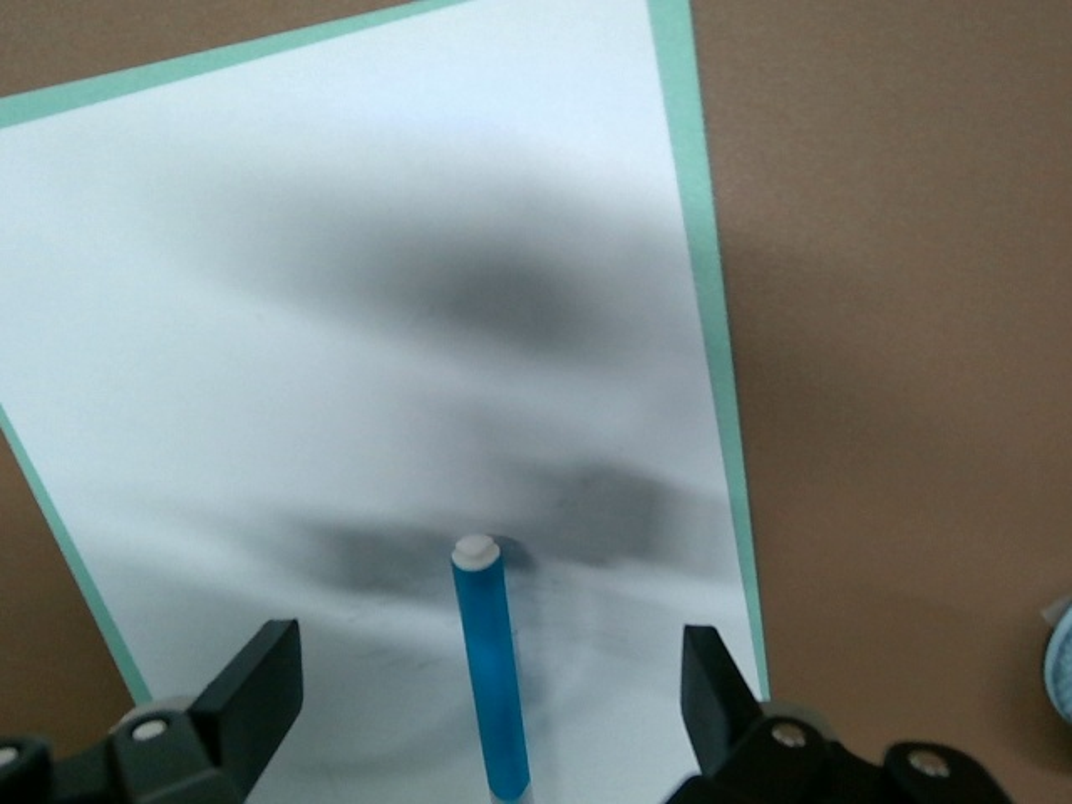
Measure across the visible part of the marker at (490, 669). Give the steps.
Actual size ≈ 1.6 cm
Opposite edges: (469, 673), (517, 666)
Apparent size = √((517 - 469)² + (673 - 666)²) = 49 px
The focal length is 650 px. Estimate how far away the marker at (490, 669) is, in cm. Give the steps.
Distance from the camera = focal length × actual size / apparent size = 650 × 1.6 / 49 = 21.2 cm
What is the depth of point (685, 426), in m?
0.20
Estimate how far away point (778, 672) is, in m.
0.23
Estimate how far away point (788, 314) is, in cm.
19.0
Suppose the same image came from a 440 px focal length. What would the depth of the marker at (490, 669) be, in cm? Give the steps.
Distance from the camera = focal length × actual size / apparent size = 440 × 1.6 / 49 = 14.4 cm
